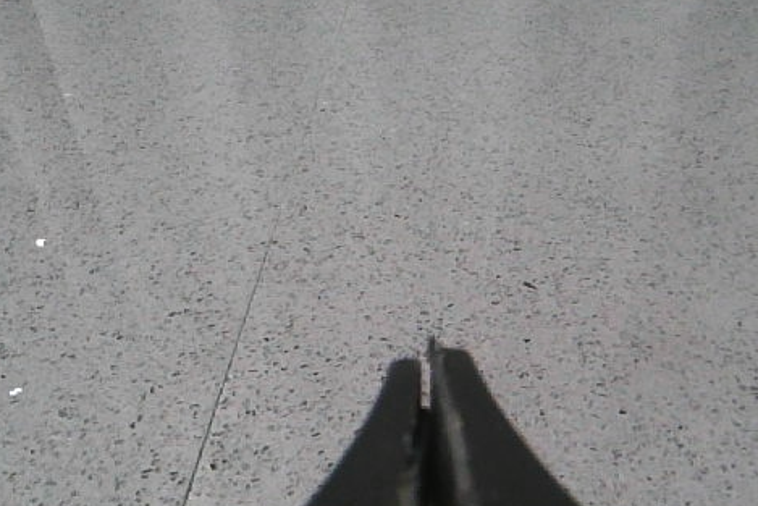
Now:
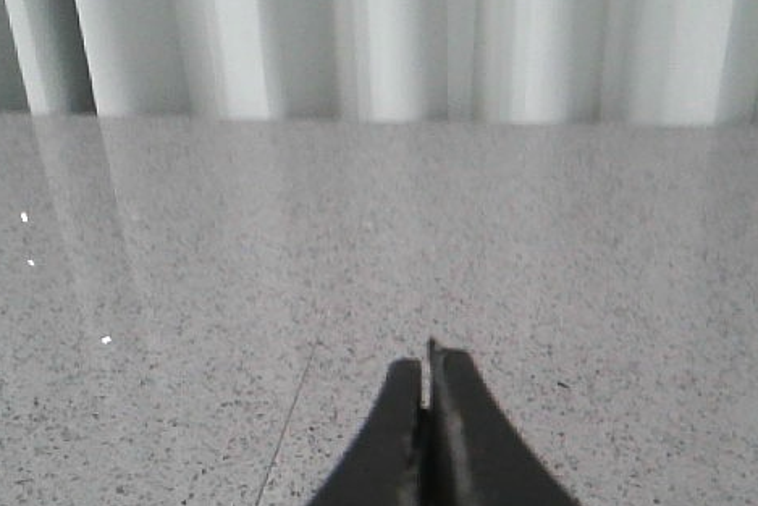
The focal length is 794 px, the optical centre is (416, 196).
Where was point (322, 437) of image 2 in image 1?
[278, 349]
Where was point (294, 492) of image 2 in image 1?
[250, 410]
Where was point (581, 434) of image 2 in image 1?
[547, 339]
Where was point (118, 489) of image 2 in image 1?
[61, 412]
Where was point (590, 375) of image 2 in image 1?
[558, 274]
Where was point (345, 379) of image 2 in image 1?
[301, 282]
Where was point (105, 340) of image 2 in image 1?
[40, 241]
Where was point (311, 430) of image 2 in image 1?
[266, 341]
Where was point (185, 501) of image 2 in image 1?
[133, 425]
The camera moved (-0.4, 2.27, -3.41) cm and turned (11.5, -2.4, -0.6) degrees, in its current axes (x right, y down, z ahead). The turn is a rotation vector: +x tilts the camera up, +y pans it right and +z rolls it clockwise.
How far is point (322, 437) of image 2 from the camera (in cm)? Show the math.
Match in image 1: (278, 349)
Lens distortion: small
Corrected for the turn = (278, 349) rotated by (-11.5, 2.4, 0.6) degrees = (302, 520)
Shift in y = 520 − 437 = 83 px
Pixels from centre = 520 − 196 = 324 px
Depth = (focal length × move down − pixels from centre × move ahead) / shift = (794 × 2.27 − 324 × (-3.41)) / 83 = (1802.38 − (-1104.84)) / 83 = 2907.22 / 83 = 35.0 cm
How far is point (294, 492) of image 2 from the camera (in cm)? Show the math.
Match in image 1: (250, 410)
Lens distortion: small
Corrected for the turn = (250, 410) rotated by (-11.5, 2.4, 0.6) degrees = (270, 589)
Shift in y = 589 − 492 = 97 px
Pixels from centre = 589 − 196 = 393 px
Depth = (focal length × move down − pixels from centre × move ahead) / shift = (794 × 2.27 − 393 × (-3.41)) / 97 = (1802.38 − (-1340.13)) / 97 = 3142.51 / 97 = 32.4 cm
